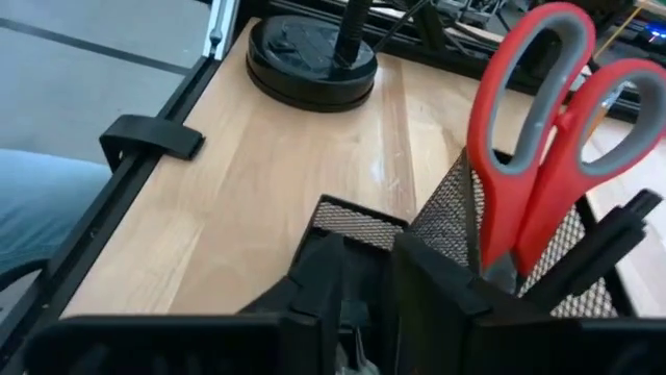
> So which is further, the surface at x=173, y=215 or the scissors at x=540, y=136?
It would be the surface at x=173, y=215.
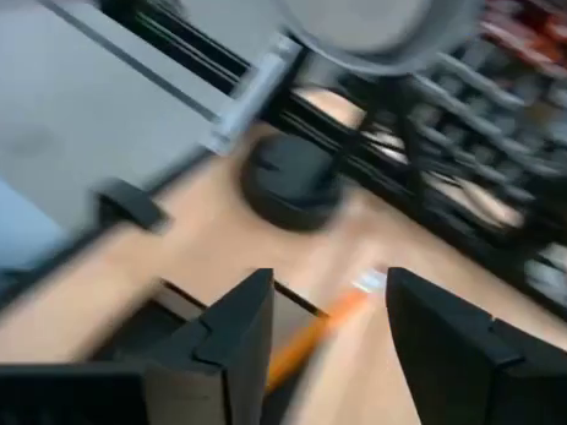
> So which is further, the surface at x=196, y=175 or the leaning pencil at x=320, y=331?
It would be the surface at x=196, y=175.
